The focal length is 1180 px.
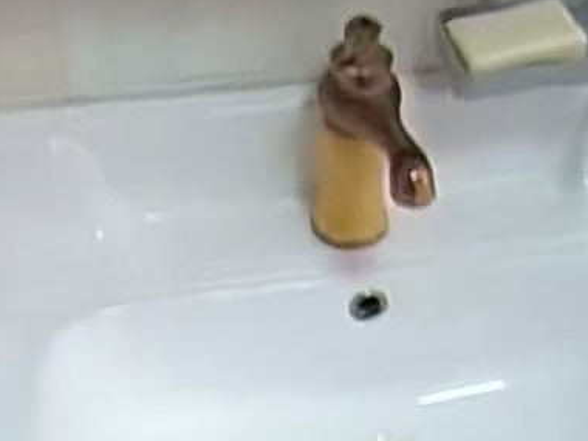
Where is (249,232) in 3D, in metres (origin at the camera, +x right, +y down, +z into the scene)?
(-0.035, 0.010, 0.924)

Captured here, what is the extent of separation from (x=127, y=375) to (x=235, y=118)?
0.704 ft

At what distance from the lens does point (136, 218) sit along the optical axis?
910 mm

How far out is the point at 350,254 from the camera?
0.946 meters

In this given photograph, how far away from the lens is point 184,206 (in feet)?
2.974

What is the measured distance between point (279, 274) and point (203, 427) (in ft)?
0.444

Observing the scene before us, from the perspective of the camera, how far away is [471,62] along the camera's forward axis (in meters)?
0.857

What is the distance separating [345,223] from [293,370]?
0.127 metres

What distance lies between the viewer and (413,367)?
939 mm

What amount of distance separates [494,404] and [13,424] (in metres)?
0.368

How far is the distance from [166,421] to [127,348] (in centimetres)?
6.7

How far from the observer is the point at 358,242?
938 millimetres

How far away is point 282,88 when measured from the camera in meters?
0.913

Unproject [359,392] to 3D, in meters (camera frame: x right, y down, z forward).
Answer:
(0.053, 0.139, 0.947)

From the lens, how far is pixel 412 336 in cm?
94.0

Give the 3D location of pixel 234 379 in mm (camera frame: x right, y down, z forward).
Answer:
(-47, 127, 935)

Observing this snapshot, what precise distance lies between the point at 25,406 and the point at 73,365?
46 millimetres

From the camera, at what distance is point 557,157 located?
0.980 metres
